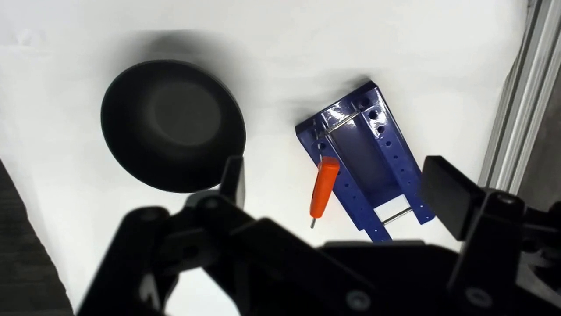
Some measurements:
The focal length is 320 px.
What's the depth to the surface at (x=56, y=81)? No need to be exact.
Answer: 45 cm or so.
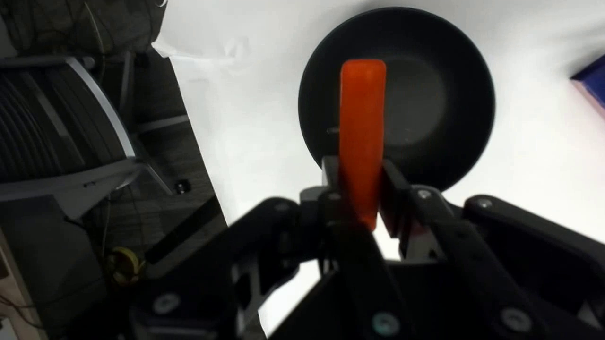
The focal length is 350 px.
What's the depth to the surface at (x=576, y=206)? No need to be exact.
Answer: 35 cm or so.
